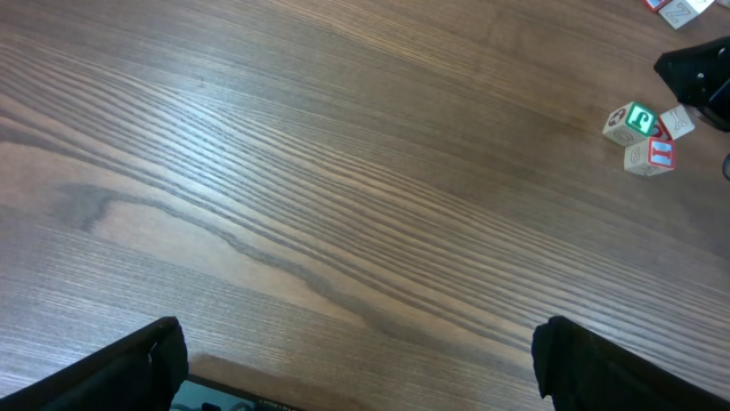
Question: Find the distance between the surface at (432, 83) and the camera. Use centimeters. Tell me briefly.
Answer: It's about 38 centimetres away.

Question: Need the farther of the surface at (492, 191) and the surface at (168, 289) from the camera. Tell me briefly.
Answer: The surface at (492, 191) is further.

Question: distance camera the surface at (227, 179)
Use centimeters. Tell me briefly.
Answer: That's 34 centimetres.

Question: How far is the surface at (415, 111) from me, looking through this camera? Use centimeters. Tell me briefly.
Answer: I'd estimate 37 centimetres.

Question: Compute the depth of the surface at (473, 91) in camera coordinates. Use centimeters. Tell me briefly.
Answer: 39 centimetres or so.

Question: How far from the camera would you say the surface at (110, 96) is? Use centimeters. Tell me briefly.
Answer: The camera is 34 centimetres from the surface at (110, 96).

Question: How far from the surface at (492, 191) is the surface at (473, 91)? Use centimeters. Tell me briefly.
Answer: I'd say 11 centimetres.

